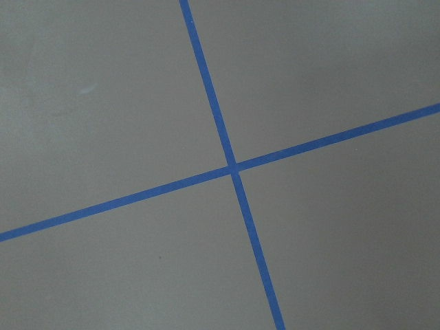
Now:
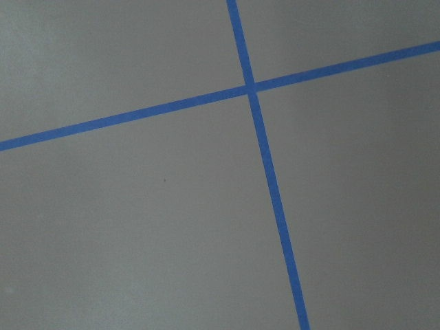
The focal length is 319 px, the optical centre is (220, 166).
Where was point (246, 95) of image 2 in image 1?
[229, 175]
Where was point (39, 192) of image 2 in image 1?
[46, 275]
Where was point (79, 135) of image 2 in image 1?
[80, 220]
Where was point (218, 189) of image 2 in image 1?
[210, 263]
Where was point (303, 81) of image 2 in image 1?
[280, 159]
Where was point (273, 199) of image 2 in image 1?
[262, 269]
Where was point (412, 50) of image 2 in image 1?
[377, 124]
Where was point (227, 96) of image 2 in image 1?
[213, 177]
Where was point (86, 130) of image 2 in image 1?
[87, 215]
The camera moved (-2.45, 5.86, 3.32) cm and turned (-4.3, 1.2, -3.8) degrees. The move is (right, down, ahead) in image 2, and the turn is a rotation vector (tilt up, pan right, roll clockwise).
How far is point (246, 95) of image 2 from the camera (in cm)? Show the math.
In image 1: (229, 175)
Lens distortion: small
With the camera's turn undone = (229, 175) rotated by (4.3, -1.2, 3.8) degrees = (222, 151)
Parallax in y = 151 - 95 = 56 px
Pixels from centre = 151 - 166 = -15 px
Depth = (focal length × move down - pixels from centre × move ahead) / parallax = (319 × 5.86 - (-15) × 3.32) / 56 = (1869.34 - (-49.8)) / 56 = 1919.14 / 56 = 34.3 cm
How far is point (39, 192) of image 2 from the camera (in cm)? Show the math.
In image 1: (46, 275)
Lens distortion: small
With the camera's turn undone = (46, 275) rotated by (4.3, -1.2, 3.8) degrees = (35, 238)
Parallax in y = 238 - 192 = 46 px
Pixels from centre = 238 - 166 = 72 px
Depth = (focal length × move down - pixels from centre × move ahead) / parallax = (319 × 5.86 - 72 × 3.32) / 46 = (1869.34 - 239.04) / 46 = 1630.3 / 46 = 35.4 cm
